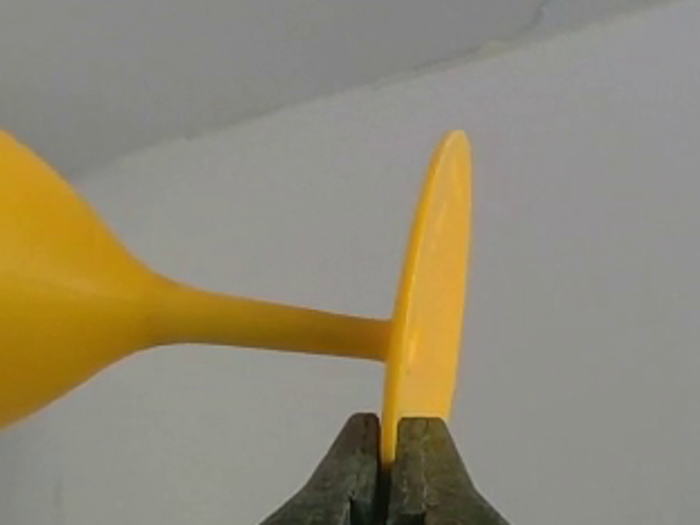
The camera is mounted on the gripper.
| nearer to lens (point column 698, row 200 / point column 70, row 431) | Point column 698, row 200. |
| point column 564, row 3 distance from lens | 54 cm. |
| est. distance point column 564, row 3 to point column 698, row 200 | 16 cm. |
